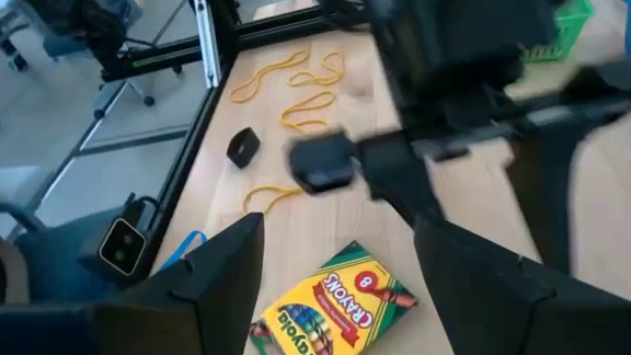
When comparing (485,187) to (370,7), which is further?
(485,187)

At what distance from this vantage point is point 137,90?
2484mm

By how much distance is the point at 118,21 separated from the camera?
657 millimetres

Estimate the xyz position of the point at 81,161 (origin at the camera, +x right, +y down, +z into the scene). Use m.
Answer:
(-1.396, -0.095, 2.092)

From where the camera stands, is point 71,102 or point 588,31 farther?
point 71,102

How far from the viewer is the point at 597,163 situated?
0.304 metres

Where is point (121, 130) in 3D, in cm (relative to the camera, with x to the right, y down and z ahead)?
(-122.8, -29.4, 221.5)

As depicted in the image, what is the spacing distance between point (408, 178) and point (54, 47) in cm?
252.9

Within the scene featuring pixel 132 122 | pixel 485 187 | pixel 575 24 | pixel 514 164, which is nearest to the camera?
pixel 514 164

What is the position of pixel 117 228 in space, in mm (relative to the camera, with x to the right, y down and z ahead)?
(-186, 48, 332)

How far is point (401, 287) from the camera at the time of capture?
26.8cm

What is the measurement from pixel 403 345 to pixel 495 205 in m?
0.141

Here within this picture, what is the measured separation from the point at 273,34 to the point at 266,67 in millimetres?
85

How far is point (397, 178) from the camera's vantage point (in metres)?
0.173

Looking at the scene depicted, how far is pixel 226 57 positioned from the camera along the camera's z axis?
0.621 m

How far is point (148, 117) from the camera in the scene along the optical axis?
7.357ft

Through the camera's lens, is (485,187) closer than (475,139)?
No

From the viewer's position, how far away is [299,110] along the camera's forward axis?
1.536ft

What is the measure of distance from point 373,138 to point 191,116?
6.884ft

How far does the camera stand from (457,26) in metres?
0.130

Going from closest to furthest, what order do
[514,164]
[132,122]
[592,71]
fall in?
[592,71], [514,164], [132,122]

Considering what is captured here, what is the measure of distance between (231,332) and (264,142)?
378 mm

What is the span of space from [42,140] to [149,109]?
2.657 ft
